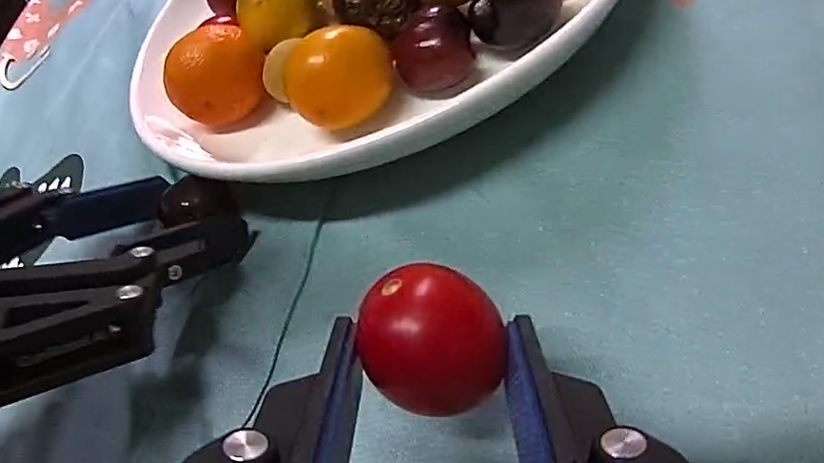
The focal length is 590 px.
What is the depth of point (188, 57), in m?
0.221
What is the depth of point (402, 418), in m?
0.151
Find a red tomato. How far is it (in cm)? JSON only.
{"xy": [431, 338], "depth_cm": 10.4}
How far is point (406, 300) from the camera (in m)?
0.108
